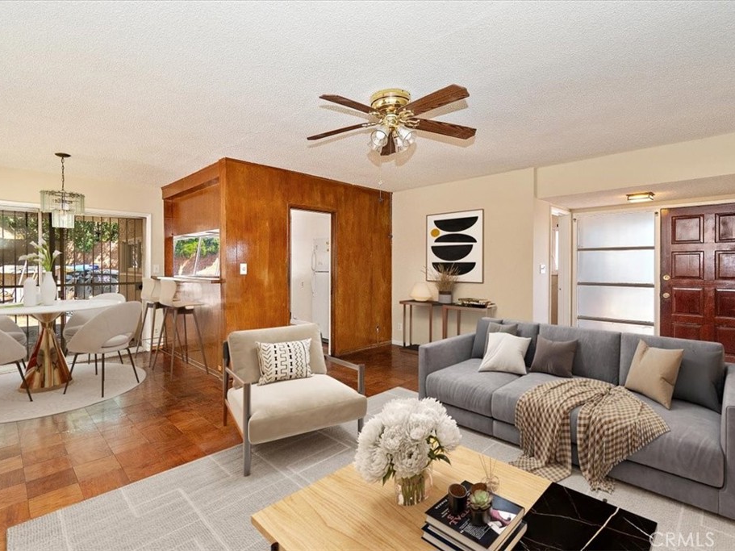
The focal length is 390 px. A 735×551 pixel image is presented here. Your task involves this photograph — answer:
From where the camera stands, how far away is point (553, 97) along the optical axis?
270 centimetres

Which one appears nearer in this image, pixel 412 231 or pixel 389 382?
pixel 389 382

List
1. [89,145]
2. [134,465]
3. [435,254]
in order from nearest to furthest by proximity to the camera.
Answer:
[134,465] → [89,145] → [435,254]

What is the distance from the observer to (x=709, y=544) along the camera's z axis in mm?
1840

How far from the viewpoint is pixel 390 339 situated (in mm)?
6304

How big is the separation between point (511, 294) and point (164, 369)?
4.38m

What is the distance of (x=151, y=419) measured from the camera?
316 centimetres

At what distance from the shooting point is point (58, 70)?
222 cm

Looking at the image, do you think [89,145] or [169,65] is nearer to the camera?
[169,65]

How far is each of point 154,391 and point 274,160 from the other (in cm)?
272

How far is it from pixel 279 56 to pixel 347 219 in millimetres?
3418

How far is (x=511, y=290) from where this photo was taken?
493 cm

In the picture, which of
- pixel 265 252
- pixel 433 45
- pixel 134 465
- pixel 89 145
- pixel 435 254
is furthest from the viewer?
pixel 435 254

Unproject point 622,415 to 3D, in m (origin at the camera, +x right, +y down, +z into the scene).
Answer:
(1.49, 0.82, 2.31)

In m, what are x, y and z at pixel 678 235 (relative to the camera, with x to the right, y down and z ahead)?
(3.84, -0.50, 4.89)

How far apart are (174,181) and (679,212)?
6.51m

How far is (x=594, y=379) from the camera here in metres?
3.02

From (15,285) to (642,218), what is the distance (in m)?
8.01

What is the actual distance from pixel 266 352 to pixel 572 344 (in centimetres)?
240

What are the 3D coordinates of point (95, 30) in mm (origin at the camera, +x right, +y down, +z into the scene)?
(-1333, -1200, 1848)

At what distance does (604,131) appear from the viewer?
3.39 m

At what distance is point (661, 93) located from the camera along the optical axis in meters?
2.67

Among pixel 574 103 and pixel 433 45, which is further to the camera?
pixel 574 103
